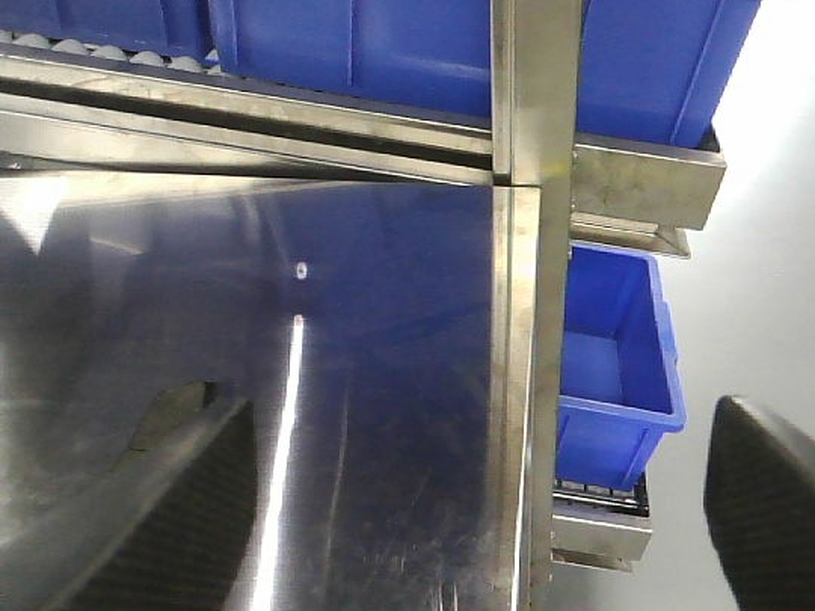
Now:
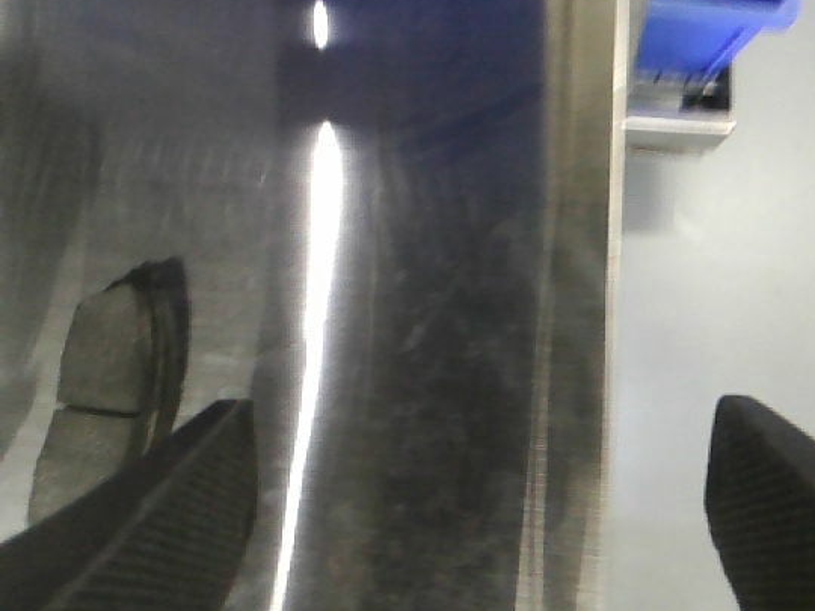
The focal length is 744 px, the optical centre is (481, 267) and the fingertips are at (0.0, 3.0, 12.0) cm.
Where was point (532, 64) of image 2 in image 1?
[479, 292]
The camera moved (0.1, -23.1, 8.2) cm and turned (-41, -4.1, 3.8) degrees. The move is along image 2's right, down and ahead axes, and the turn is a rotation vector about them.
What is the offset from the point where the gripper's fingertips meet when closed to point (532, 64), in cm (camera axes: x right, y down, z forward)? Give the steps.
Match in image 1: (479, 292)
Lens distortion: small
With the camera's turn undone = (479, 292) rotated by (41, 4.1, -3.8) degrees = (522, -340)
Disparity in y = -340 - 64 = -404 px
Pixels from centre = -340 - 267 = -607 px
Depth = (focal length * move down - pixels from centre * move ahead) / disparity = (744 * (-23.1) - (-607) * 8.2) / (-404) = (-17186.4 - (-4977.4)) / (-404) = -12209 / (-404) = 30.2 cm
Right of the camera = (x - centre x) * depth / focal length = (532 - 481) * 30.2 / 744 = 2.1 cm
Down from the camera = (y - centre y) * depth / focal length = (64 - 267) * 30.2 / 744 = -8.2 cm
Offset = (right, down, depth) - fingertips = (2.1, -8.2, 30.2) - (0.0, 3.0, 12.0) = (2.1, -11.2, 18.2) cm
Would the fingertips close on that exact spot? no
